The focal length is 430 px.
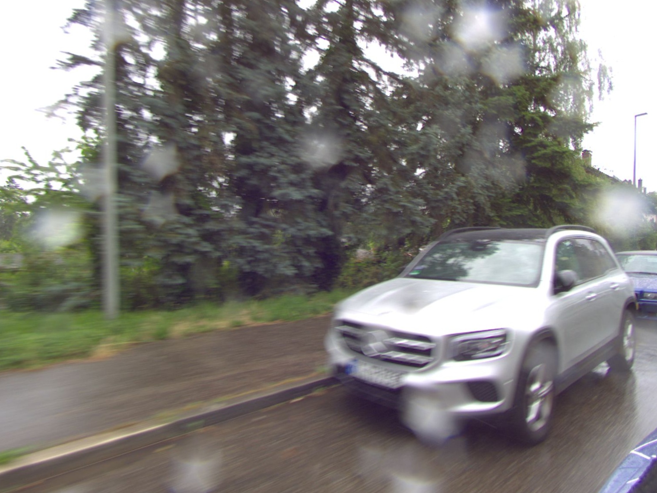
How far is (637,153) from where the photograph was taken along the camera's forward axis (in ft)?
86.2

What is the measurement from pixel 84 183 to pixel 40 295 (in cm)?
268

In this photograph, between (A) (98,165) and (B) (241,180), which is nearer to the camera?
(A) (98,165)

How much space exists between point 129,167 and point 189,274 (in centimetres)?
237

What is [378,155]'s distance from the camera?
10089 millimetres

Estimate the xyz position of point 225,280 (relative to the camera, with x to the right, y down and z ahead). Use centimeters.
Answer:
(-267, 85, 1094)

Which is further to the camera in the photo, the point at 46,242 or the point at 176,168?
the point at 46,242

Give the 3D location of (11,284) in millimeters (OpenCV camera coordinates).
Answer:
(-6162, 724, 7969)

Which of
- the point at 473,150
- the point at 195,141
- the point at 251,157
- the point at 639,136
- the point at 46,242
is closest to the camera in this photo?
the point at 195,141

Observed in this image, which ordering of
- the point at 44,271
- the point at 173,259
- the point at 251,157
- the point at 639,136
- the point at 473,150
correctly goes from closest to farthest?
the point at 173,259 → the point at 251,157 → the point at 44,271 → the point at 473,150 → the point at 639,136

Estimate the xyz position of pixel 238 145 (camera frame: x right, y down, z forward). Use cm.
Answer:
(-189, -205, 890)

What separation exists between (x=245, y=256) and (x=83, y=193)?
3.57 m

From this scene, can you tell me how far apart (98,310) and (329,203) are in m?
5.40

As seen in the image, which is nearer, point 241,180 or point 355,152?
point 241,180

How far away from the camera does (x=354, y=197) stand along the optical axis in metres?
9.72

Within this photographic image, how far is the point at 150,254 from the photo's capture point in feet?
21.2

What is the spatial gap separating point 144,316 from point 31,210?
23.8 feet

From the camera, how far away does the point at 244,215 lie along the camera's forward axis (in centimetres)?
924

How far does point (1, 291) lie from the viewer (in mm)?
7656

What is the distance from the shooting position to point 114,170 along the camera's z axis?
682cm

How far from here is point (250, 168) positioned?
820cm

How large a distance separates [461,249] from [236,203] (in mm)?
4744

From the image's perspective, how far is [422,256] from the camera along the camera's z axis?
4.92 meters
